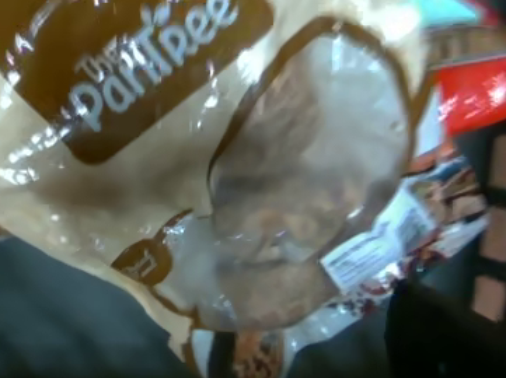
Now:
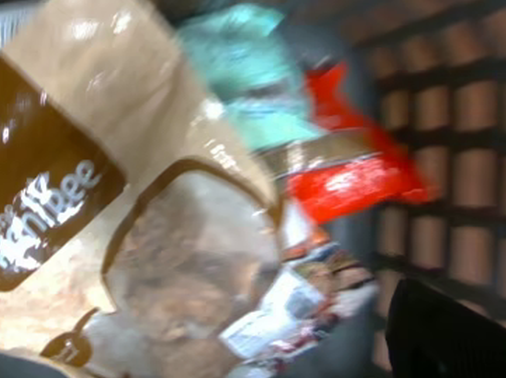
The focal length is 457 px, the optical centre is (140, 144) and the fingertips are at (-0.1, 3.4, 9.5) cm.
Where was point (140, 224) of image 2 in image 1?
[276, 86]
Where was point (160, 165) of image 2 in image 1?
[306, 14]
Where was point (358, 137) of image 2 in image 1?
[500, 34]
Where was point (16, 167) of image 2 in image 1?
out of view
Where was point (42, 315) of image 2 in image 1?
[124, 211]
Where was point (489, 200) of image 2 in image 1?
out of view
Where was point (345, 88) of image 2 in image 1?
out of view
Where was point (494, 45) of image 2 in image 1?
out of view
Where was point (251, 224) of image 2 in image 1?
[387, 116]
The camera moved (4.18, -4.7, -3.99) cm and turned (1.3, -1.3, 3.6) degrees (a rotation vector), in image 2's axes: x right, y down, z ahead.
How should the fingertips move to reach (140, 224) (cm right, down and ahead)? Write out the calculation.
In image 1: (276, 86)
Lens distortion: small
Corrected for the turn = (276, 86) rotated by (-1.3, 1.3, -3.6) degrees = (283, 87)
Shift in x = 283 - 140 = 143 px
Pixels from centre = 283 - 140 = 143 px
Depth = (focal length × move right - pixels from centre × move ahead) / shift = (457 × 4.18 - 143 × (-3.99)) / 143 = (1910.26 - (-570.57)) / 143 = 2480.83 / 143 = 17.3 cm
Right of the camera = (x - centre x) × depth / focal length = (140 - 140) × 17.3 / 457 = 0.0 cm
Down from the camera = (y - centre y) × depth / focal length = (224 - 144) × 17.3 / 457 = 3.0 cm
From the fingertips = (right, down, depth) - fingertips = (0.0, 3.0, 17.3) - (-0.1, 3.4, 9.5) = (0.1, -0.4, 7.8) cm
Between the fingers? no
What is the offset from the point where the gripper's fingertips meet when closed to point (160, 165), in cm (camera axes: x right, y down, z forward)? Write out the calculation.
In image 1: (306, 14)
Lens distortion: small
Corrected for the turn = (306, 14) rotated by (-1.3, 1.3, -3.6) degrees = (308, 14)
Shift in y = 14 - 165 = -151 px
Pixels from centre = 14 - 144 = -130 px
Depth = (focal length × move down - pixels from centre × move ahead) / shift = (457 × (-4.7) - (-130) × (-3.99)) / (-151) = (-2147.9 - 518.7) / (-151) = -2666.6 / (-151) = 17.7 cm
Right of the camera = (x - centre x) × depth / focal length = (160 - 140) × 17.7 / 457 = 0.8 cm
Down from the camera = (y - centre y) × depth / focal length = (165 - 144) × 17.7 / 457 = 0.8 cm
From the fingertips = (right, down, depth) - fingertips = (0.8, 0.8, 17.7) - (-0.1, 3.4, 9.5) = (0.9, -2.6, 8.2) cm
Between the fingers? no
